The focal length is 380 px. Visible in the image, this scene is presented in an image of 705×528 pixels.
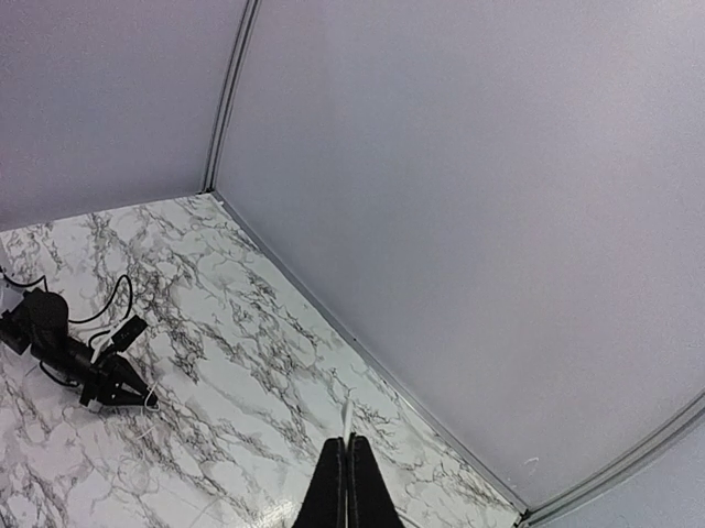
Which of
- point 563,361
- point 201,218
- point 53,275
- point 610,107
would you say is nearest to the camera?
point 610,107

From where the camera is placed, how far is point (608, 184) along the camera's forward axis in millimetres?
415

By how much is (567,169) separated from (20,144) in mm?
1059

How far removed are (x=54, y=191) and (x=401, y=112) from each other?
83.5cm

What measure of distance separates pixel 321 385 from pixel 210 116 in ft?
2.537

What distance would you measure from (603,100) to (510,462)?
2.049 ft

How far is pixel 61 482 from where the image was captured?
359 millimetres

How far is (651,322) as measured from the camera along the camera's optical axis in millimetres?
402

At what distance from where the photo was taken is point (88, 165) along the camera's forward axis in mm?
785

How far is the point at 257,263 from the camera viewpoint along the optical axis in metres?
0.880

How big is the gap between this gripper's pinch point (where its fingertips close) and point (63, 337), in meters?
0.489

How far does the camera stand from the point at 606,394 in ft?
1.510

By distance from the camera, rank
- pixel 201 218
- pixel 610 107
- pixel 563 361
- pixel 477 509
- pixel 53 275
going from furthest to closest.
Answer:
pixel 201 218 → pixel 53 275 → pixel 477 509 → pixel 563 361 → pixel 610 107

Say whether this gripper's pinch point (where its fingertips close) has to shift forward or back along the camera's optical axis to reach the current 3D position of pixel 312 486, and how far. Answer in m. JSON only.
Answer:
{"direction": "back", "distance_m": 0.025}

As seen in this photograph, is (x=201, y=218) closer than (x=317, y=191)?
No

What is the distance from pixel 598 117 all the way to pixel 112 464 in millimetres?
822

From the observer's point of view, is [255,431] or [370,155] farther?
[370,155]

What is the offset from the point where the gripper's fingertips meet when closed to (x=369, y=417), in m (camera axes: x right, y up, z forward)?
(0.047, -0.231, 0.555)

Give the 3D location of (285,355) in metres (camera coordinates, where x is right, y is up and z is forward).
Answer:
(-0.108, -0.178, 0.697)

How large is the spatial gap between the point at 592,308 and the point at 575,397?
15.2 cm

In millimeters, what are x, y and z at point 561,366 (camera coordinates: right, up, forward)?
(338, -164, 509)

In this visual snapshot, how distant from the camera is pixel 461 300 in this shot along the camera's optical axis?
2.016ft

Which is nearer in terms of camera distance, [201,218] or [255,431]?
[255,431]

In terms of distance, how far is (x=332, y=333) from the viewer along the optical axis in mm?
787

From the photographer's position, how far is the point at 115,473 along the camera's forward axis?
40.8cm

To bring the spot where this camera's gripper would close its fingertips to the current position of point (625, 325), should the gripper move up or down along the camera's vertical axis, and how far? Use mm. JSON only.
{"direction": "down", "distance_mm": 38}

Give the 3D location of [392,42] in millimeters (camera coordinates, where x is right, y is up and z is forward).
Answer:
(87, 385, 590)
